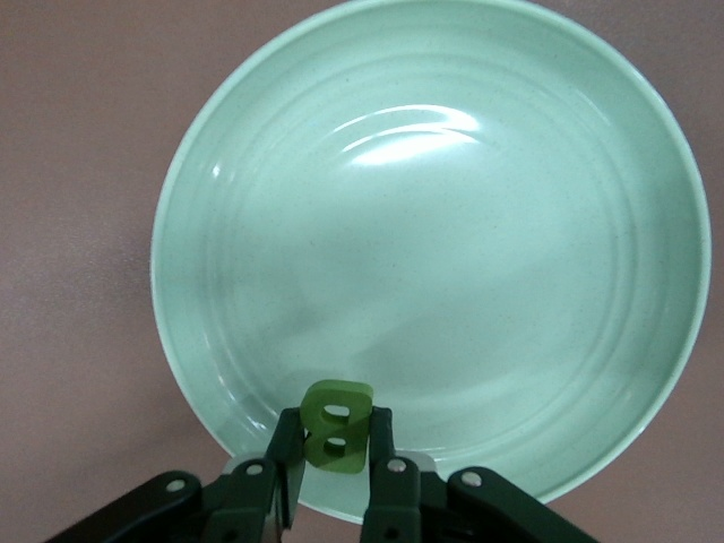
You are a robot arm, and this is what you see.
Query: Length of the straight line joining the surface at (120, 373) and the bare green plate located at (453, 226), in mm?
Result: 159
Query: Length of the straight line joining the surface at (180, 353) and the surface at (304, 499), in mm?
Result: 77
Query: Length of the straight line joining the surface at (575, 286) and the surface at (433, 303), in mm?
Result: 57
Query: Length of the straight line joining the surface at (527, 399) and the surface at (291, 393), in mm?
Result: 101
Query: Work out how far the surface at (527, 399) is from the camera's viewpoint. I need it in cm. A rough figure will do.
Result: 19
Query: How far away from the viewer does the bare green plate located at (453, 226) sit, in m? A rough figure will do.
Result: 0.17
